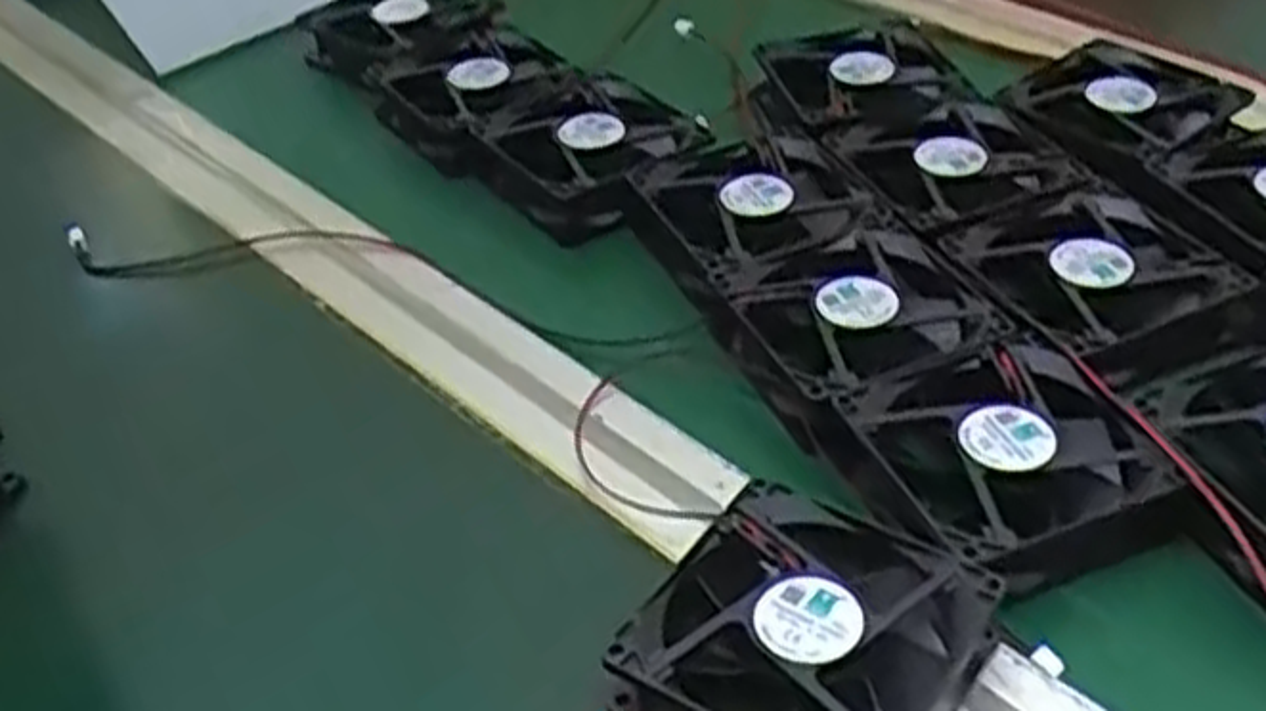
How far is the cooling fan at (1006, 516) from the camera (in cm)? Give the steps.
Endpoints: (833, 400), (1182, 521)
Physical size ≈ 11.4 cm
Size in pixels = √((1182 − 833)² + (521 − 400)²) = 369 px
Focal length ≈ 1310 px
Distance from the camera = focal length × physical size ÷ size in pixels = 1310 × 11.4 ÷ 369 = 40.5 cm
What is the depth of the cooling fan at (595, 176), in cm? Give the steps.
Endpoints: (517, 210), (646, 90)
Physical size ≈ 7.7 cm
Size in pixels = √((646 − 517)² + (210 − 90)²) = 176 px
Distance from the camera = focal length × physical size ÷ size in pixels = 1310 × 7.7 ÷ 176 = 57.3 cm
